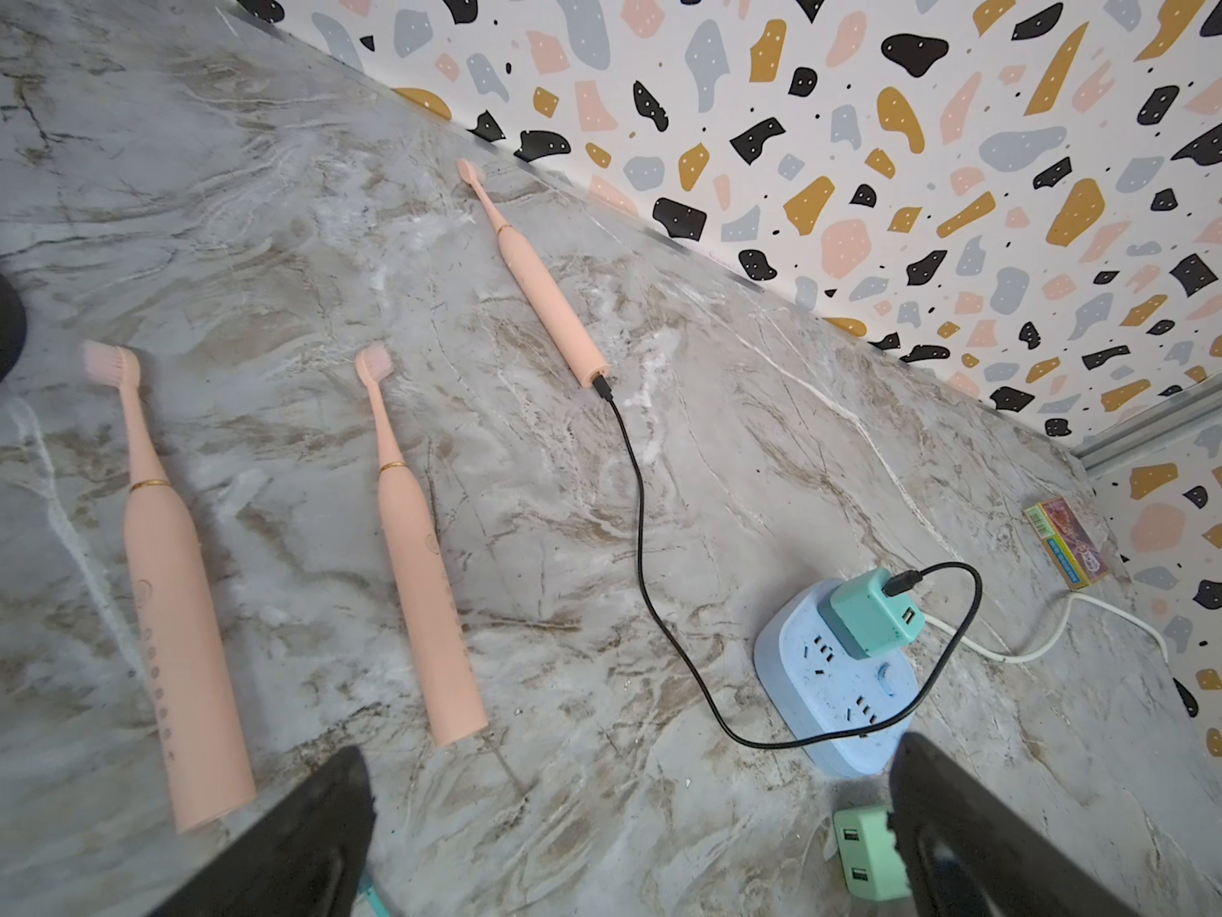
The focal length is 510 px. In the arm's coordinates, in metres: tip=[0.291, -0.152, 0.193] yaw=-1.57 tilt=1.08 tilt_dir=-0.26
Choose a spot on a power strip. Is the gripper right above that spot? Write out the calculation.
Power strip: at (835, 676)
Where the gripper would land: (451, 797)
Offset right in the image ≈ 0.217 m
Offset up in the image ≈ 0.061 m
Image right, in the arm's axes = (cos(yaw), sin(yaw)) = (cos(-1.57), sin(-1.57)) = (0.001, -1.000)
Image up, in the arm's axes = (-sin(yaw), cos(yaw)) = (1.000, 0.001)
Move = offset right × image right + offset up × image up = 0.217 × (0.001, -1.000) + 0.061 × (1.000, 0.001) = (0.061, -0.217) m
Target = tip + move = (0.291, -0.152) + (0.061, -0.217) = (0.352, -0.369) m
Length of the move = √(0.061² + (-0.217)²) = 0.225 m
Lined up (within 0.02 m)? 0.225 ≥ 0.02, so no
